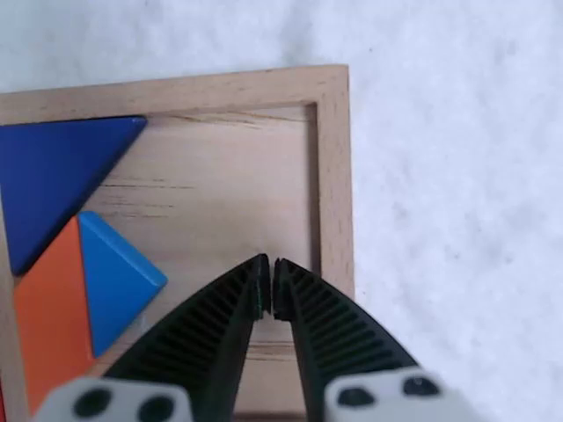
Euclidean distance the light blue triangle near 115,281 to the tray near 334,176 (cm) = 8
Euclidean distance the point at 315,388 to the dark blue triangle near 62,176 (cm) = 11
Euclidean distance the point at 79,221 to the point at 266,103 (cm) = 7
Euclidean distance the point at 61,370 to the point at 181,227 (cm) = 6
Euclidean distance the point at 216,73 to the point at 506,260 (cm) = 11
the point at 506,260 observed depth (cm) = 13
